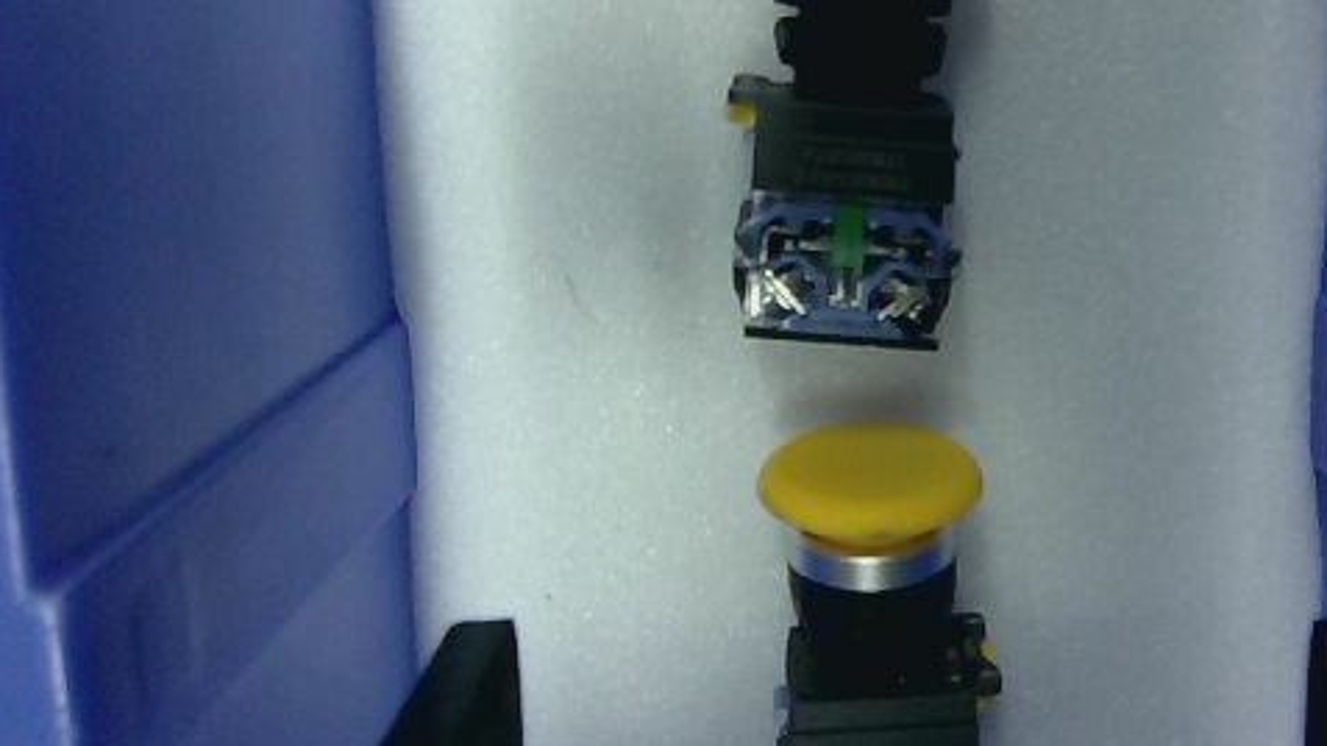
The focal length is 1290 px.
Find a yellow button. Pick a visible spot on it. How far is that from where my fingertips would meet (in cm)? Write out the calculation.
Where the fingertips would meet: pixel (925, 646), depth ≈ 16.0 cm
Yellow button: pixel (863, 485), depth ≈ 21.9 cm
Forward = object depth - fingertip depth = 21.9 - 16.0 = 5.9 cm
Right of the fingertips ≈ -0.6 cm
Down from the fingertips ≈ -0.6 cm
Total distance = √(forward² + right² + down²) = √(5.9² + (-0.6)² + (-0.6)²) = 6.0 cm
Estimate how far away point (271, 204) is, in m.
0.191
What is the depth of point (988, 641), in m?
0.247
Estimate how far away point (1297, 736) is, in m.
0.249
